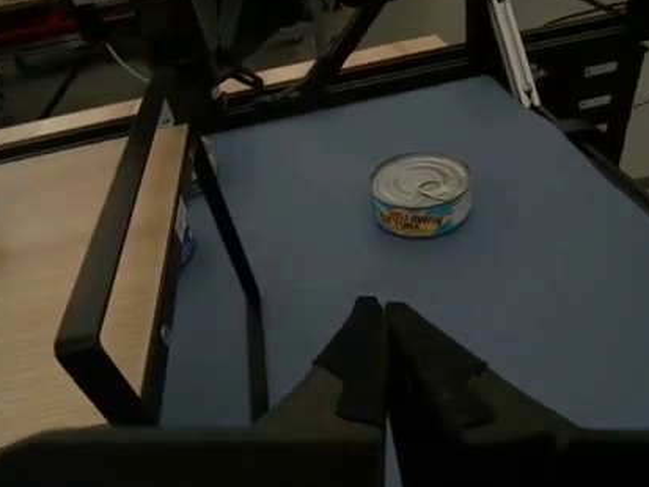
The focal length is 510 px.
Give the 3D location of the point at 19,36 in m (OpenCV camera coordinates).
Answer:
(-1.988, -1.351, 3.368)

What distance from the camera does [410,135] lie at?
0.545 metres

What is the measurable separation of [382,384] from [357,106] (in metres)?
0.590

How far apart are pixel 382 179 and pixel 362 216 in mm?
38

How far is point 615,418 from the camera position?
267 mm

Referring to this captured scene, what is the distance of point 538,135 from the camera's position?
50.1cm

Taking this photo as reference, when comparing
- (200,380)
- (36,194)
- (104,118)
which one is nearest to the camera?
(36,194)

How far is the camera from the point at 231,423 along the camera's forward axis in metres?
0.309

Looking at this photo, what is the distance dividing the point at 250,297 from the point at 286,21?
0.646 ft

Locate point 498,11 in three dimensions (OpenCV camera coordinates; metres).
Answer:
(0.202, -0.268, 0.575)

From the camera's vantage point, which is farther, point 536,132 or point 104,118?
point 104,118

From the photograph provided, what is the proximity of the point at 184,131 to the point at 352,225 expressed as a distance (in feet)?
0.628

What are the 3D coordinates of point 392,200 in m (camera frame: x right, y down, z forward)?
(0.055, -0.035, 0.409)

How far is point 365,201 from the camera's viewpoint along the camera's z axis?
465 mm

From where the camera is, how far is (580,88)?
2.174 feet

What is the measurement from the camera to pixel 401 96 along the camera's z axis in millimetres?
627

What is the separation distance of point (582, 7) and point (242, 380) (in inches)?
132.18

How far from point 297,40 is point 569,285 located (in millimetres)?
2885

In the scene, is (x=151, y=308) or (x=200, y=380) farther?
(x=200, y=380)

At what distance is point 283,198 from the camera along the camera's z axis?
0.493 meters

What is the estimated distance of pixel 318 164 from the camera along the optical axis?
534 mm

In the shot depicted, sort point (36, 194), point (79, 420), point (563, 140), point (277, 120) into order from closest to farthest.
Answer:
point (79, 420), point (36, 194), point (563, 140), point (277, 120)

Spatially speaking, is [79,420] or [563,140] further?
[563,140]
